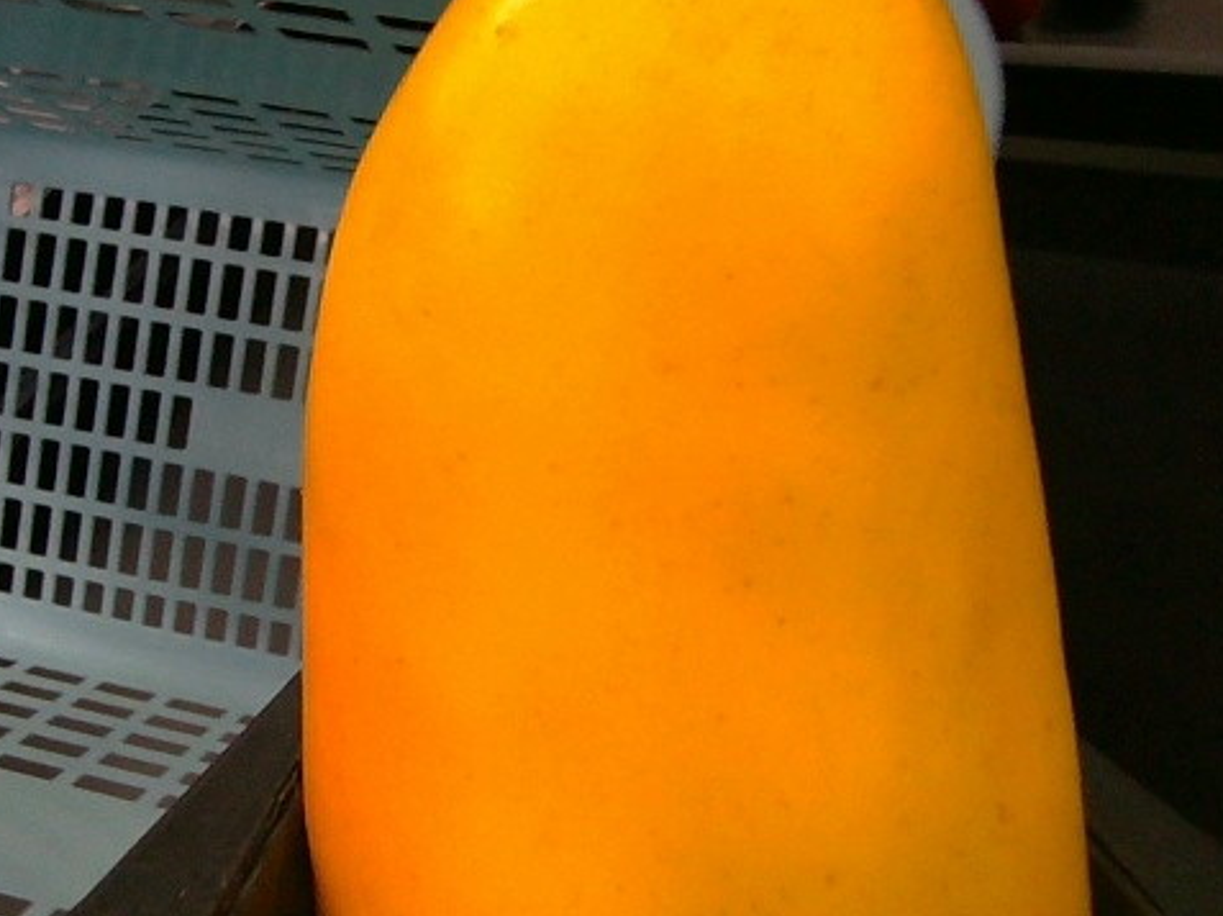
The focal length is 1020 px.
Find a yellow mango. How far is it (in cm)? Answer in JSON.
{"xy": [688, 719], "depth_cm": 6.2}
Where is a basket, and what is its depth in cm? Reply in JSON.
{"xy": [57, 75], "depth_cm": 31.4}
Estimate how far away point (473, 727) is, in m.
0.064
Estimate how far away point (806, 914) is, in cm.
6.1
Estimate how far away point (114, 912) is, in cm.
6.1
